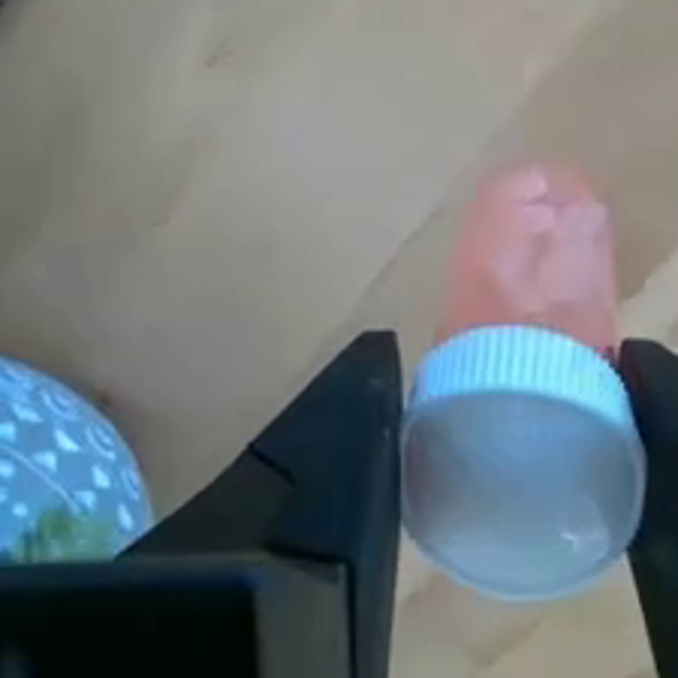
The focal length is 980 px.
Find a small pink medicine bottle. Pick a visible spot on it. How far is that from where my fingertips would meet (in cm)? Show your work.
Where the fingertips would meet: pixel (525, 394), depth: about 11.0 cm
Small pink medicine bottle: pixel (525, 471), depth: about 8.9 cm
Forward = object depth - fingertip depth = 8.9 - 11.0 = -2.1 cm
Right of the fingertips: about -0.2 cm
Down from the fingertips: about 0.4 cm
Distance = sqrt(forward^2 + right^2 + down^2) = sqrt((-2.1)^2 + (-0.2)^2 + 0.4^2) = 2.1 cm
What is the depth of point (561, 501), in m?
0.089
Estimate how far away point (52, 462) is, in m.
0.188
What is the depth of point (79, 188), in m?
0.207
